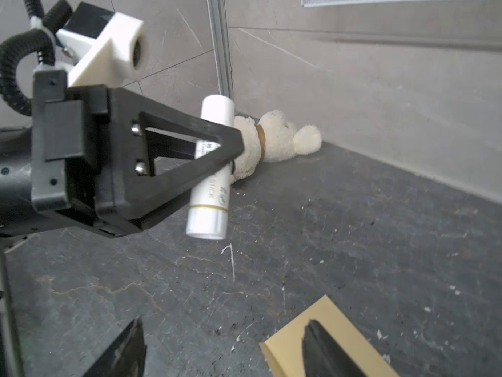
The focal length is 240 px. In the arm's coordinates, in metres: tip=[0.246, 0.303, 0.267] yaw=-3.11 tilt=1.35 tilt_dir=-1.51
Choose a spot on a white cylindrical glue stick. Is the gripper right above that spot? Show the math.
White cylindrical glue stick: at (211, 198)
Going straight down, the gripper lands: below the picture
Offset right in the picture ≈ -0.007 m
Offset up in the picture ≈ 0.069 m
Picture right, in the arm's axes = (cos(yaw), sin(yaw)) = (cos(-3.11), sin(-3.11)) = (-1.000, -0.032)
Picture up, in the arm's axes = (-sin(yaw), cos(yaw)) = (0.032, -1.000)
Move = offset right * picture right + offset up * picture up = -0.007 * (-1.000, -0.032) + 0.069 * (0.032, -1.000) = (0.009, -0.069) m
New position = tip + move = (0.246, 0.303) + (0.009, -0.069) = (0.255, 0.234) m
Length of the move = sqrt(0.009^2 + (-0.069)^2) = 0.070 m
Lined up (within 0.02 m)? 0.070 >= 0.02, so no
